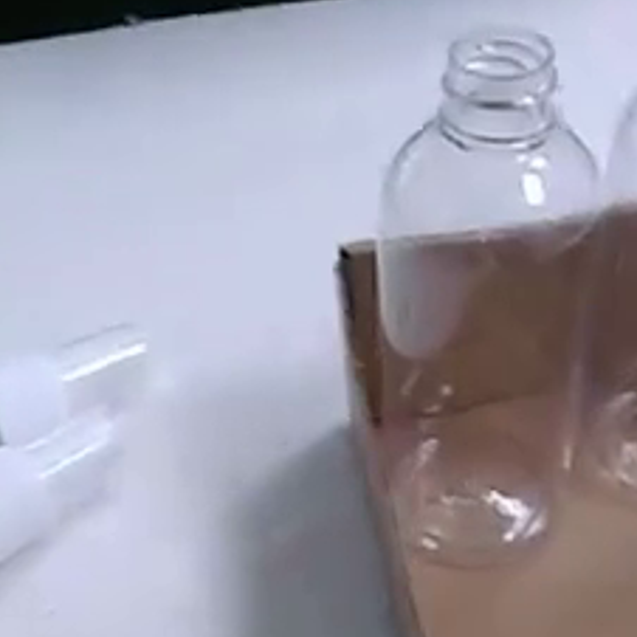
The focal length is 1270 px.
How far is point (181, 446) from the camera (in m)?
0.37
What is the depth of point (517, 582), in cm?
33.7
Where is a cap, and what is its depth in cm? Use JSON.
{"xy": [12, 497], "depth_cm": 34.1}
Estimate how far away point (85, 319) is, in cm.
41.3
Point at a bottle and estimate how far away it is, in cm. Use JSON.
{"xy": [483, 193], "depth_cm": 27.5}
